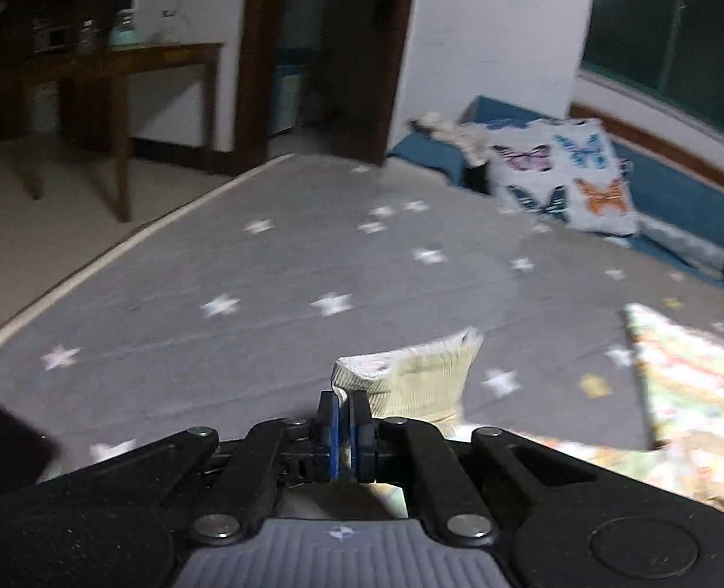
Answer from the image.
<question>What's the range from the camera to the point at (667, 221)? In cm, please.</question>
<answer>158.2</answer>
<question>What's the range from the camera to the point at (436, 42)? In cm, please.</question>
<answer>170.5</answer>
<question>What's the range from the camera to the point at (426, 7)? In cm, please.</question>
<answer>162.7</answer>
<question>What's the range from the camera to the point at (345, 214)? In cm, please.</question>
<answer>44.2</answer>
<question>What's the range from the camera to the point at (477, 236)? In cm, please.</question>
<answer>45.6</answer>
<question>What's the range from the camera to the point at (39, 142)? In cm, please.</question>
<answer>272.5</answer>
